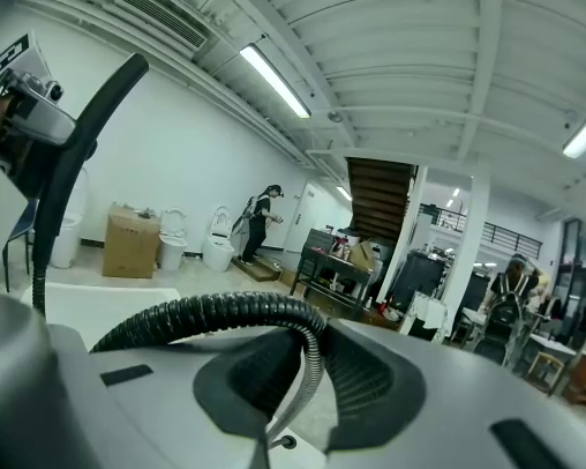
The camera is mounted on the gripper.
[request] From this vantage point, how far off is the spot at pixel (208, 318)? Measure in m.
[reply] Roughly 0.077 metres.
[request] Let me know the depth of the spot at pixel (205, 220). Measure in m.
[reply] Roughly 2.798 metres.
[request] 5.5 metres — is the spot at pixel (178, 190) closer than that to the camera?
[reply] Yes.
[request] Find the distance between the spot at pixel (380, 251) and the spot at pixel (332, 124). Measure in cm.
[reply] Roughly 241.5 centimetres.
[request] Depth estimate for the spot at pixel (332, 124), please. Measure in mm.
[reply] Roughly 2502 millimetres.
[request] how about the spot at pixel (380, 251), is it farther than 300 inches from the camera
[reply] No.
